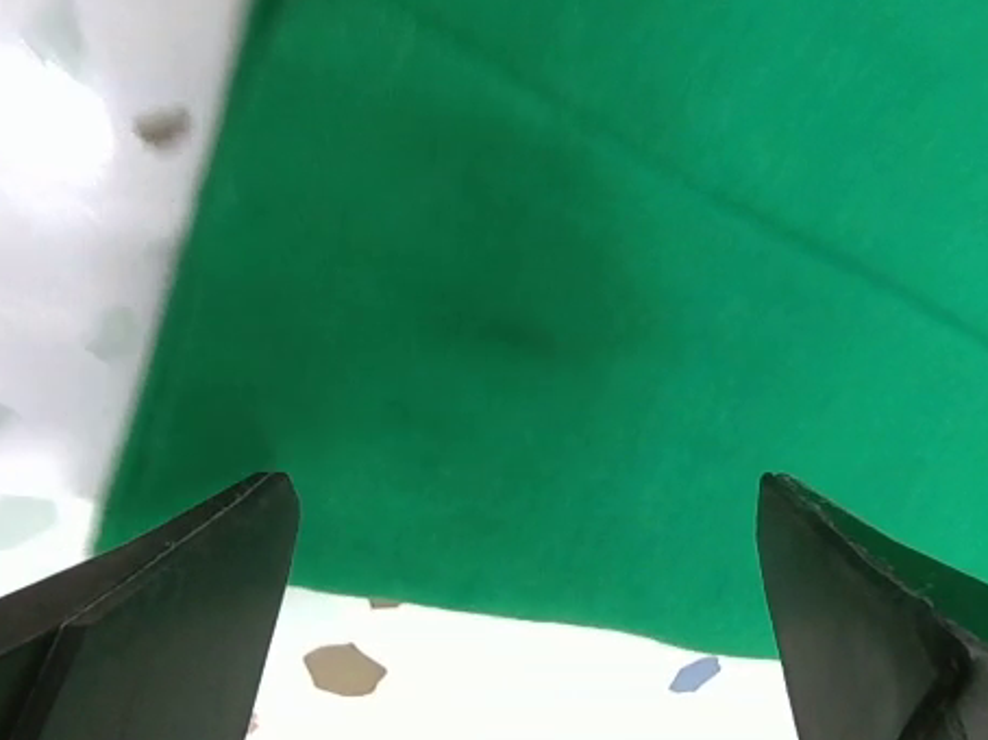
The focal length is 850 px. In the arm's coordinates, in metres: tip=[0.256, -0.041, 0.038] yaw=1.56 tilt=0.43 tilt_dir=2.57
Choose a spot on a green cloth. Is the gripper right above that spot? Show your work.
Green cloth: pixel (673, 157)
Where the gripper would land: (490, 396)
Offset right in the image ≈ 0.036 m
Offset up in the image ≈ 0.048 m
Image right, in the arm's axes = (cos(yaw), sin(yaw)) = (cos(1.56), sin(1.56)) = (0.011, 1.000)
Image up, in the arm's axes = (-sin(yaw), cos(yaw)) = (-1.000, 0.011)
Move = offset right × image right + offset up × image up = 0.036 × (0.011, 1.000) + 0.048 × (-1.000, 0.011) = (-0.048, 0.037) m
Target = tip + move = (0.256, -0.041) + (-0.048, 0.037) = (0.208, -0.004) m
Distance to move = √((-0.048)² + 0.037²) = 0.061 m
Lined up (within 0.02 m)? 0.061 ≥ 0.02, so no
